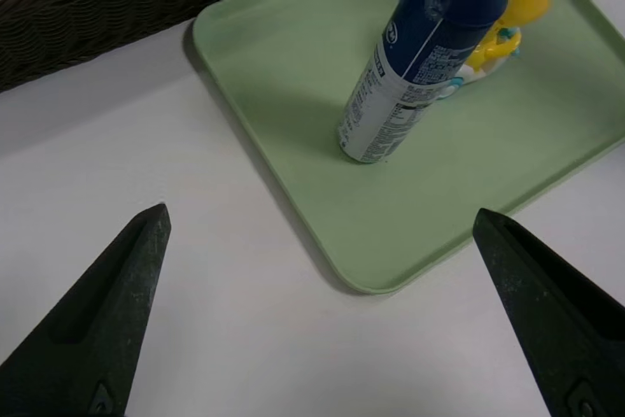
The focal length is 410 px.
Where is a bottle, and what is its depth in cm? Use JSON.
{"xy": [435, 30], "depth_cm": 19.5}
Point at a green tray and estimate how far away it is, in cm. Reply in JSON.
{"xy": [503, 139], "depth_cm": 35.0}
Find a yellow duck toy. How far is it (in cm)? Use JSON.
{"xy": [500, 43], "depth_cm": 31.2}
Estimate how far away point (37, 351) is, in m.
0.07
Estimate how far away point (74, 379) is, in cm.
6.8
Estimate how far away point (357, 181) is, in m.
0.32
